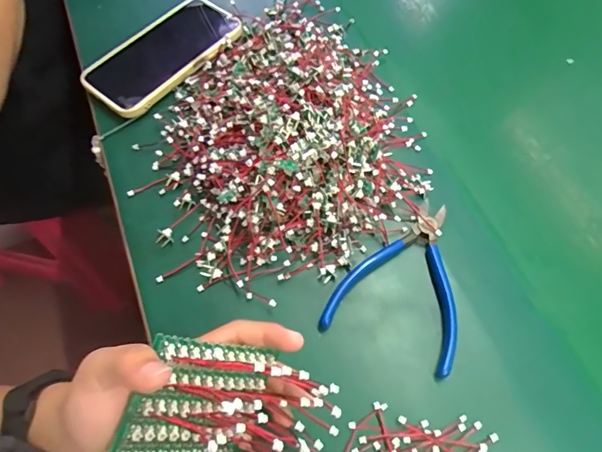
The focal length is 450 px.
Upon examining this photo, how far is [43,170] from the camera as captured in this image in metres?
0.51

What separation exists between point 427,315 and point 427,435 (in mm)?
89

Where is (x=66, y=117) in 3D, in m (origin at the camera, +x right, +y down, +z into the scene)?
(-0.248, -0.114, 0.475)

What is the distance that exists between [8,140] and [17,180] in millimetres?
47

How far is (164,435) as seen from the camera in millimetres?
265

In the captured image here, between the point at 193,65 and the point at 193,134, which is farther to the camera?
the point at 193,65

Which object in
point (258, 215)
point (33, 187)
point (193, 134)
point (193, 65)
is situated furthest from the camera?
point (33, 187)

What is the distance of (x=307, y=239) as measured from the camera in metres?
0.38

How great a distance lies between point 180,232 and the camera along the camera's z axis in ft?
1.26

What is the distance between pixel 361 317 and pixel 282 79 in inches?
8.78

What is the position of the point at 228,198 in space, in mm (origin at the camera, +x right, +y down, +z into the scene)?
(-61, -23, 374)

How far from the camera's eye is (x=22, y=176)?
19.99 inches

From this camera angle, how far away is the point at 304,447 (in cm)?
26.8

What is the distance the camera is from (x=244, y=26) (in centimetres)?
48.9

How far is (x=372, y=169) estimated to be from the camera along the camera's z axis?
38.4 cm

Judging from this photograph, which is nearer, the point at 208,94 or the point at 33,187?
the point at 208,94

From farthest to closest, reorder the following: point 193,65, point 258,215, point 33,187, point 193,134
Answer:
point 33,187
point 193,65
point 193,134
point 258,215

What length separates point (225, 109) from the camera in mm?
412

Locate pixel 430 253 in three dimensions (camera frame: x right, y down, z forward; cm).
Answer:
(10.9, 2.3, 37.6)

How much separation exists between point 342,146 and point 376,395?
19.6 centimetres

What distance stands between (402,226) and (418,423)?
0.520 ft

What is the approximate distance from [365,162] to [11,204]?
16.61 inches
